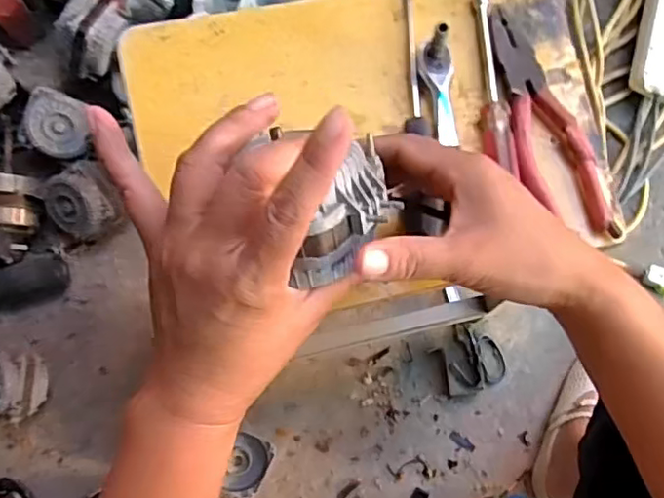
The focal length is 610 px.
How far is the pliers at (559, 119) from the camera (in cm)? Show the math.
Edges: (493, 6), (605, 234)
Physical span across the line of sight ≈ 19.1 cm
Span in pixels = √((605 − 493)² + (234 − 6)²) = 254 px
Depth = focal length × physical span / span in pixels = 610 × 19.1 / 254 = 45.9 cm
